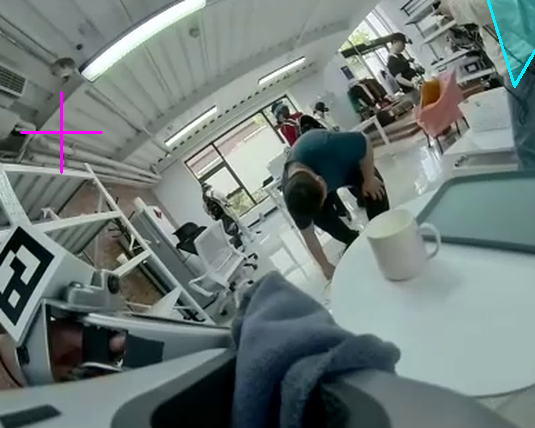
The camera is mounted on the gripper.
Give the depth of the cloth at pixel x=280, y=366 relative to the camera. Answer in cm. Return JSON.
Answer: {"value_cm": 6.8}
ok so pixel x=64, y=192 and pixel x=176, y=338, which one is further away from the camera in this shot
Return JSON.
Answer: {"value": "pixel x=64, y=192"}
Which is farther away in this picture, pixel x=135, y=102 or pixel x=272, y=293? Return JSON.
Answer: {"value": "pixel x=135, y=102"}
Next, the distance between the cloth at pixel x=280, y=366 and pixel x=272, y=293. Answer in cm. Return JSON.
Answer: {"value_cm": 4.2}
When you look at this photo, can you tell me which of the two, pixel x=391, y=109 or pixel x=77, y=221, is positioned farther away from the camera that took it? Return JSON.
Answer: {"value": "pixel x=391, y=109"}
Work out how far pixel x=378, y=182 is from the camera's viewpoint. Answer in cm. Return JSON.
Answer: {"value_cm": 117.8}
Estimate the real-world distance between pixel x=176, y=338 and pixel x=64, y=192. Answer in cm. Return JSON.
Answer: {"value_cm": 197.5}
